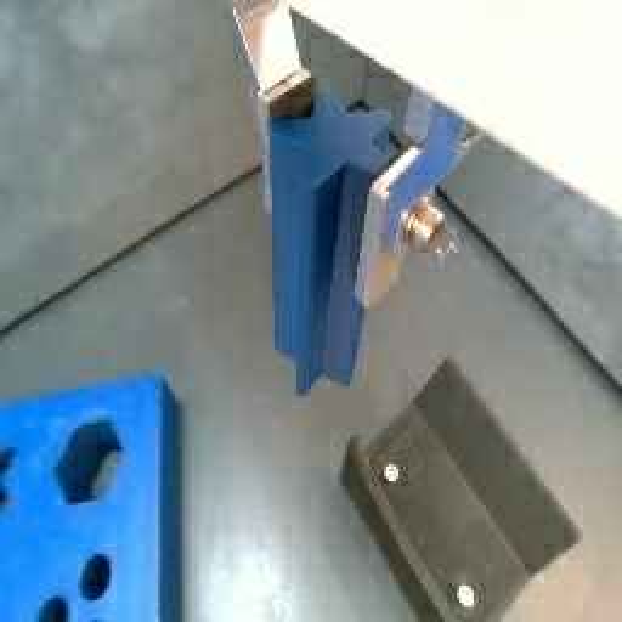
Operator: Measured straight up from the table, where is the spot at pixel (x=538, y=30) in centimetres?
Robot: 26.5 centimeters
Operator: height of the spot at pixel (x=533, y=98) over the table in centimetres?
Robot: 26.2 centimeters
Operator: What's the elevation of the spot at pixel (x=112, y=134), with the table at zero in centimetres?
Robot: 6.4 centimeters
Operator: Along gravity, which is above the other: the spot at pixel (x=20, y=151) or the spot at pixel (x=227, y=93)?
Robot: The spot at pixel (x=20, y=151)
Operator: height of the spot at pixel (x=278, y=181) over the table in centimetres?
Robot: 20.4 centimeters
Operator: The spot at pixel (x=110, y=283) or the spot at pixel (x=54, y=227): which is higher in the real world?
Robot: The spot at pixel (x=54, y=227)
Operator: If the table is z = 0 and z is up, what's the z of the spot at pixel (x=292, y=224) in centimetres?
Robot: 19.5 centimeters
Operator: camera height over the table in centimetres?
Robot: 30.2 centimeters
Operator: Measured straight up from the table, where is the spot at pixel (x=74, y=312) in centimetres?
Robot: 0.0 centimeters
